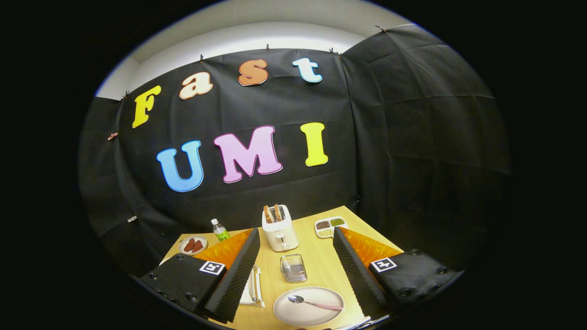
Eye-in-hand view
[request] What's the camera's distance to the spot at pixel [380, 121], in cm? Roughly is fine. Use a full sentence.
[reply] Relative to the camera, the spot at pixel [380, 121] sits at a depth of 83 centimetres.
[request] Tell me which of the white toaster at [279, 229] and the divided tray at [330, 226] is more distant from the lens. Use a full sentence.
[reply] Of the white toaster at [279, 229] and the divided tray at [330, 226], the one with the larger depth is the divided tray.
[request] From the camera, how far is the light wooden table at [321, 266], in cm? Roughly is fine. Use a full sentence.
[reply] The photo places the light wooden table at [321, 266] at a depth of 44 centimetres.
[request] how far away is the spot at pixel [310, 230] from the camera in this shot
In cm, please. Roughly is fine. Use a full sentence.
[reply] The camera sees the spot at pixel [310, 230] at a depth of 70 centimetres.
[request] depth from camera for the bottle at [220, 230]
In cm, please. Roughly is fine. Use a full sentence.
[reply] Along the camera's viewing axis, the bottle at [220, 230] is 54 centimetres out.
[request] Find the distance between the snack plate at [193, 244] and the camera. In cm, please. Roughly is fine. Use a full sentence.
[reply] The distance between the camera and the snack plate at [193, 244] comes out to 56 centimetres.
